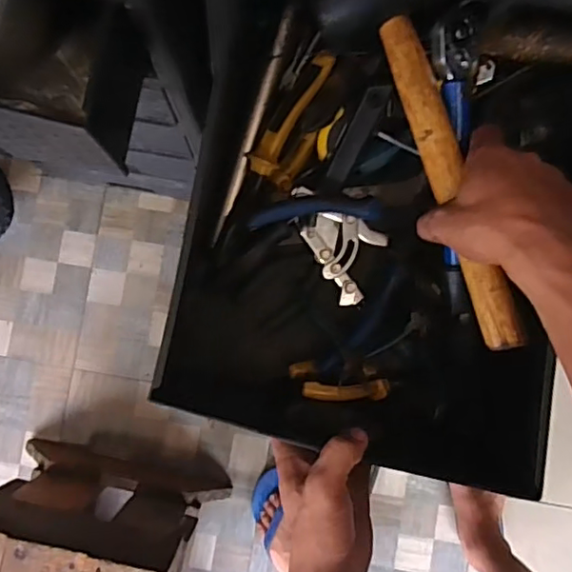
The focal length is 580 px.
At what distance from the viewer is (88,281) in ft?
3.70

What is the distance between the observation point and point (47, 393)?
111.1 cm

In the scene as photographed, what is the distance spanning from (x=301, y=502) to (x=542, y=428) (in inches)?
7.53

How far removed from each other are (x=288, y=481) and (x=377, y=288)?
197mm

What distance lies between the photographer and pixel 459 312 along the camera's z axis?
50.8cm

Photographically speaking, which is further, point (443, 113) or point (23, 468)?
point (23, 468)

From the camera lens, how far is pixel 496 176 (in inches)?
15.88

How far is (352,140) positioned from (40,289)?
0.84 metres

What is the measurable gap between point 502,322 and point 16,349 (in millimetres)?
971

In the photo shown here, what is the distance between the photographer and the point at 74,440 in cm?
110.0

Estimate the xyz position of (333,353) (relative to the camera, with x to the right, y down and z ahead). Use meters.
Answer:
(0.041, 0.059, 0.514)

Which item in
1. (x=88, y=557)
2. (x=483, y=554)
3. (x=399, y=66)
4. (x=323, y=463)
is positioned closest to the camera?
(x=323, y=463)

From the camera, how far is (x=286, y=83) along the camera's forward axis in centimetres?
53.5

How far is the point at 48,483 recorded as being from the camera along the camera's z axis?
953 mm

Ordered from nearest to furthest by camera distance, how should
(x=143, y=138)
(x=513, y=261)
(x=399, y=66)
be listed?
1. (x=513, y=261)
2. (x=399, y=66)
3. (x=143, y=138)

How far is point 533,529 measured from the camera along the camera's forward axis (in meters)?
1.06

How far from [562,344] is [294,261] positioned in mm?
251

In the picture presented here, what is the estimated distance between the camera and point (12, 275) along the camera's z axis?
1133 mm

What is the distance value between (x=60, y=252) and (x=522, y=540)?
1.01 metres

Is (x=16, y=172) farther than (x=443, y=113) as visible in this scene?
Yes

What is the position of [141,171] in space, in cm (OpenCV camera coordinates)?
(-23.9, -18.9, 95.2)

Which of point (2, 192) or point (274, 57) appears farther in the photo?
point (2, 192)

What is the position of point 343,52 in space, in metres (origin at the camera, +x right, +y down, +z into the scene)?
(0.048, -0.200, 0.503)
